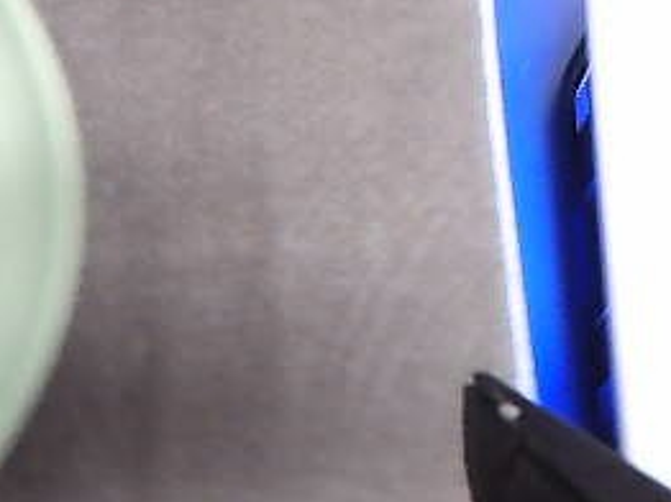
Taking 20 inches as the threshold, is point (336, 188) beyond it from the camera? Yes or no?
No.
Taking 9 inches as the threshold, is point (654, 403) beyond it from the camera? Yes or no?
Yes.
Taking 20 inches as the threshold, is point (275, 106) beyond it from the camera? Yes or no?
No.
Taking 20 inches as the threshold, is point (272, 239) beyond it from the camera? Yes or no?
No.
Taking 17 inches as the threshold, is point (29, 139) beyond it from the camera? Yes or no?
No.
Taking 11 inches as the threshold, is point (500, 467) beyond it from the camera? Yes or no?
No.
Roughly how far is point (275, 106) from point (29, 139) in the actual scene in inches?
3.7
